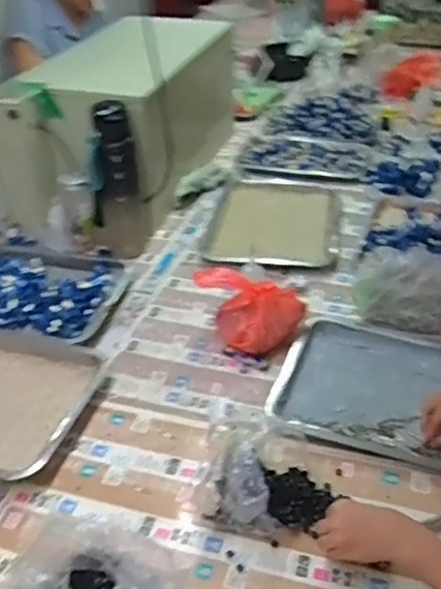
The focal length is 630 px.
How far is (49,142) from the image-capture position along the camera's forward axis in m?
1.217

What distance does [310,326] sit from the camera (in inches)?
40.35

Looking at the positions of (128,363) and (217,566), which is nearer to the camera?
(217,566)

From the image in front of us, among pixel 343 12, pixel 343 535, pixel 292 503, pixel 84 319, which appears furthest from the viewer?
pixel 343 12

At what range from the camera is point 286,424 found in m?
0.835

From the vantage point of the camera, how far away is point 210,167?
4.643 ft

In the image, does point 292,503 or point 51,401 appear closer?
point 292,503

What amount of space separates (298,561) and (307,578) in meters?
0.020

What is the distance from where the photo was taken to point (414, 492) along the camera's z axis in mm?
770

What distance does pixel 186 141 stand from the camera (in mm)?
1396

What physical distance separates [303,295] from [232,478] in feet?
1.569

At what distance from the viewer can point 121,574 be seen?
0.620m

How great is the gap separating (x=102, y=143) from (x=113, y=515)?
648mm

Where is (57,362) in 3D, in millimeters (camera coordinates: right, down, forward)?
(-248, 103, 951)

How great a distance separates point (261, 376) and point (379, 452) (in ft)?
0.711

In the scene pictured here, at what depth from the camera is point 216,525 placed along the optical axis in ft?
2.357

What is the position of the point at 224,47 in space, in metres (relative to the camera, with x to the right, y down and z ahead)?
(0.009, -0.574, 1.545)

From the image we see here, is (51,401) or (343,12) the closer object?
(51,401)

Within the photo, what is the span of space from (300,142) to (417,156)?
0.915ft

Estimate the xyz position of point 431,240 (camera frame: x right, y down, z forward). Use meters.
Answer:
(0.384, -0.096, 1.181)

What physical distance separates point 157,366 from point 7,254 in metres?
0.420

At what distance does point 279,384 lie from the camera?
910 mm

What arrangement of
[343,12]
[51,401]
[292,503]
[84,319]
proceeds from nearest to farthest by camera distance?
[292,503] → [51,401] → [84,319] → [343,12]
